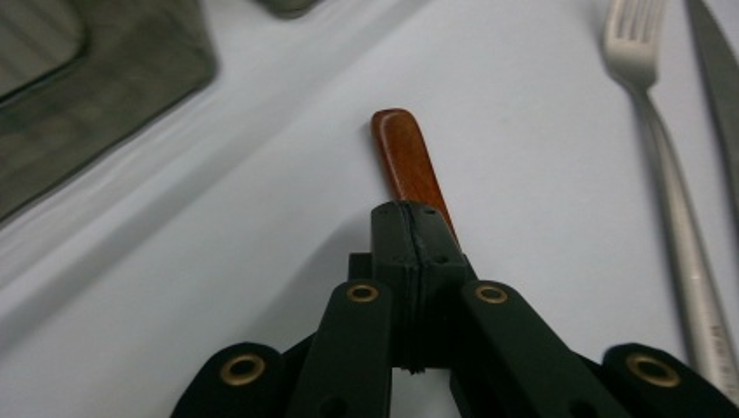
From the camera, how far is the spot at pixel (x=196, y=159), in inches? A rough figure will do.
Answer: 5
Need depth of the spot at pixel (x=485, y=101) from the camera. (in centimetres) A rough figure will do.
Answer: 14
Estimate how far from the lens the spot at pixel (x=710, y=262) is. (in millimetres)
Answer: 124
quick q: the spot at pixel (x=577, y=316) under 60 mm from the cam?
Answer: nope
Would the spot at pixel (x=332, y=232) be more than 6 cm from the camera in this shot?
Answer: yep
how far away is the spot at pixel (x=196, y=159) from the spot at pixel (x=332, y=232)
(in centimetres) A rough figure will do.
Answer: 5
